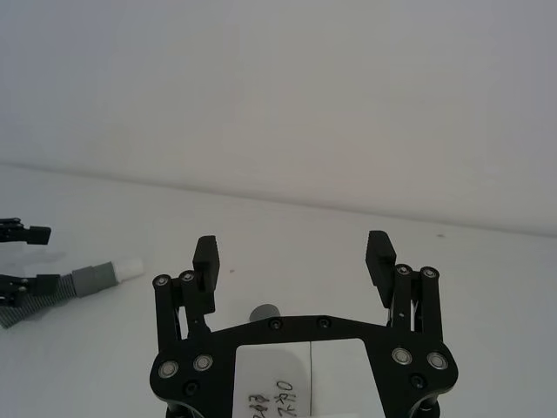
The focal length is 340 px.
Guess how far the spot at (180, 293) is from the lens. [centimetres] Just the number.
14.4
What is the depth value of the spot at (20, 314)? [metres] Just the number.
0.302
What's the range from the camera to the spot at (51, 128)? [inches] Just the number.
19.5
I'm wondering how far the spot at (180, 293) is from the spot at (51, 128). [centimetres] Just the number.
48.2
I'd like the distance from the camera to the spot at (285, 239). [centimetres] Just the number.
41.5
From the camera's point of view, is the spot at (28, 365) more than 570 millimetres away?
no
